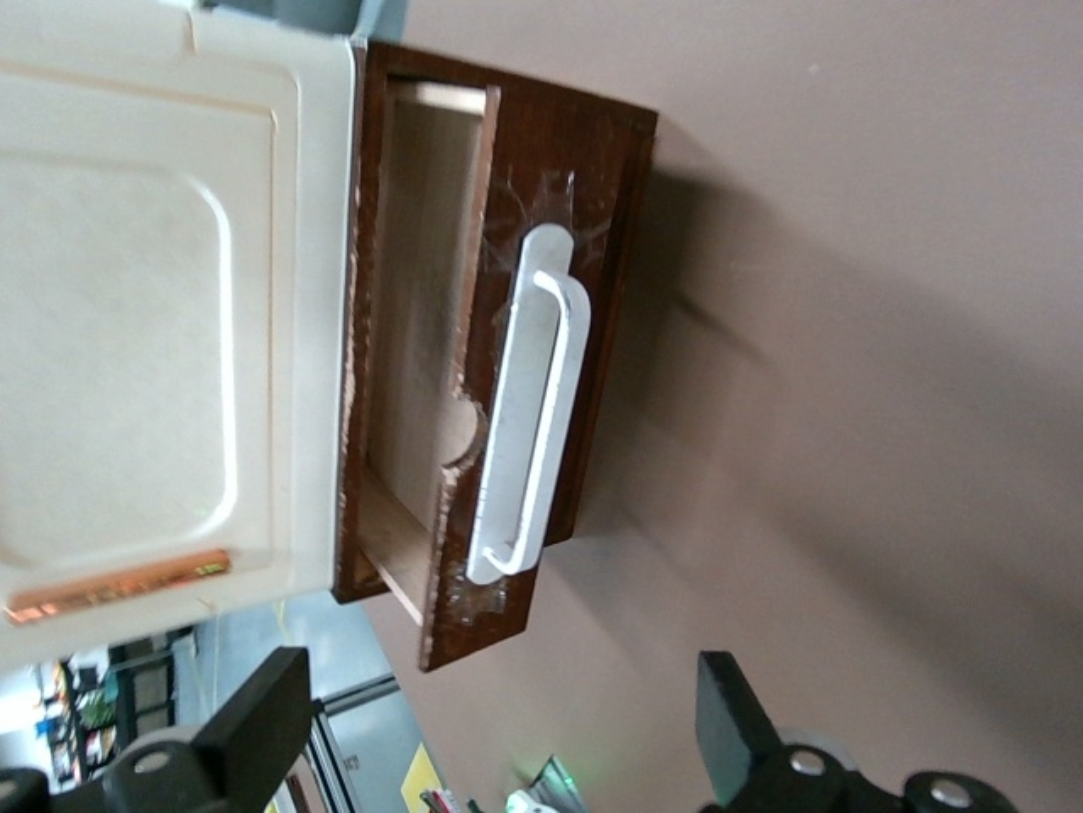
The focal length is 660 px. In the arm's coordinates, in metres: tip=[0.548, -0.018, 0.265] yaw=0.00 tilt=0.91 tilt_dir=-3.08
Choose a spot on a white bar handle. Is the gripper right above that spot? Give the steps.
White bar handle: pixel (533, 417)
Spot straight below the gripper: (944, 446)
Offset right in the picture ≈ -0.151 m
Offset up in the picture ≈ 0.010 m
Picture right, in the arm's axes = (cos(yaw), sin(yaw)) = (cos(0.00), sin(0.00)) = (1.000, 0.000)
Picture up, in the arm's axes = (-sin(yaw), cos(yaw)) = (0.000, 1.000)
Move = offset right * picture right + offset up * picture up = -0.151 * (1.000, 0.000) + 0.010 * (0.000, 1.000) = (-0.151, 0.010) m
Target = tip + move = (0.548, -0.018) + (-0.151, 0.010) = (0.397, -0.008) m
Distance to move = sqrt((-0.151)^2 + 0.010^2) = 0.151 m
Lined up (within 0.02 m)? 0.151 >= 0.02, so no
